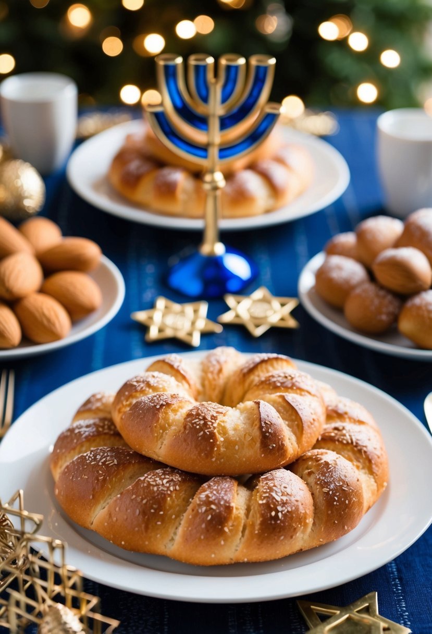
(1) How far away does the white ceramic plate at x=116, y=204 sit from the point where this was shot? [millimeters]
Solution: 1073mm
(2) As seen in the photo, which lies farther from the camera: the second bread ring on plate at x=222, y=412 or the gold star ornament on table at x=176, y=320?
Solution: The gold star ornament on table
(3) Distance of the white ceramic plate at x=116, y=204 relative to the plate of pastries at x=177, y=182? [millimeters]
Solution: 66mm
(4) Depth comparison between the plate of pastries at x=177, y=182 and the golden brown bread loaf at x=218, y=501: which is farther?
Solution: The plate of pastries
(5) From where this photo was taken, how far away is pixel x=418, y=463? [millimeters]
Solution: 747mm
